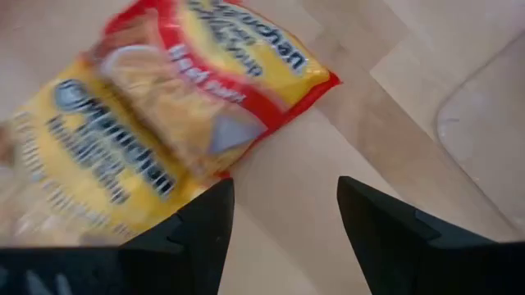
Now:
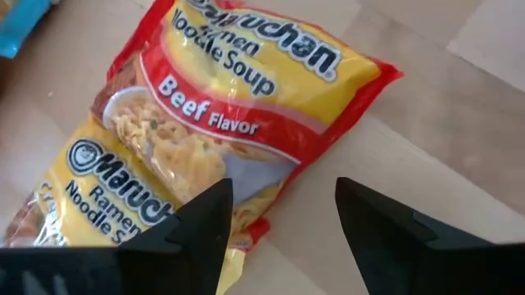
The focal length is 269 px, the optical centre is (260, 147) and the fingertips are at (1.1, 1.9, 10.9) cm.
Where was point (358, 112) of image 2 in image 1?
[309, 102]
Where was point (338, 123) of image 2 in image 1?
[296, 107]
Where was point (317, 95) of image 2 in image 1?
[288, 84]
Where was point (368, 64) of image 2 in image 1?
[323, 71]
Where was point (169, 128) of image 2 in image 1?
[174, 85]
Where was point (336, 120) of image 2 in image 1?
[296, 105]
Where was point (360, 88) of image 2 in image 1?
[314, 86]
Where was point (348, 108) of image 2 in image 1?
[304, 98]
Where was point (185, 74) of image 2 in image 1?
[194, 46]
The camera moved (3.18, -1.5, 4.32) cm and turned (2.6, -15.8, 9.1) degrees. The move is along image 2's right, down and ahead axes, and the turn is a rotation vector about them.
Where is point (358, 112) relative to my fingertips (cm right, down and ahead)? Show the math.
Match in image 1: (309, 102)
Lens distortion: small
Without the rotation = (309, 102) rotated by (-2.6, 15.8, -9.1) degrees = (383, 97)
Disparity in x = 383 - 358 = 25 px
Pixels from centre = 383 - 260 = 123 px
Depth = (focal length · move right - pixels from centre · move ahead) / disparity = (269 · 3.18 - 123 · 4.32) / 25 = (855.42 - 531.36) / 25 = 324.06 / 25 = 13.0 cm
Right of the camera = (x - centre x) · depth / focal length = (358 - 260) · 13.0 / 269 = 4.7 cm
Down from the camera = (y - centre y) · depth / focal length = (112 - 147) · 13.0 / 269 = -1.7 cm
Offset = (right, down, depth) - fingertips = (4.7, -1.7, 13.0) - (1.1, 1.9, 10.9) = (3.6, -3.6, 2.1) cm
Is that point where the fingertips would close? no
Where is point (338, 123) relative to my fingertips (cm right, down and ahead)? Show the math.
Match in image 1: (296, 107)
Lens distortion: small
Without the rotation = (296, 107) rotated by (-2.6, 15.8, -9.1) degrees = (369, 105)
Disparity in x = 369 - 338 = 31 px
Pixels from centre = 369 - 260 = 109 px
Depth = (focal length · move right - pixels from centre · move ahead) / disparity = (269 · 3.18 - 109 · 4.32) / 31 = (855.42 - 470.88) / 31 = 384.54 / 31 = 12.4 cm
Right of the camera = (x - centre x) · depth / focal length = (338 - 260) · 12.4 / 269 = 3.6 cm
Down from the camera = (y - centre y) · depth / focal length = (123 - 147) · 12.4 / 269 = -1.1 cm
Offset = (right, down, depth) - fingertips = (3.6, -1.1, 12.4) - (1.1, 1.9, 10.9) = (2.5, -3.0, 1.5) cm
Is that point where the fingertips would close? no
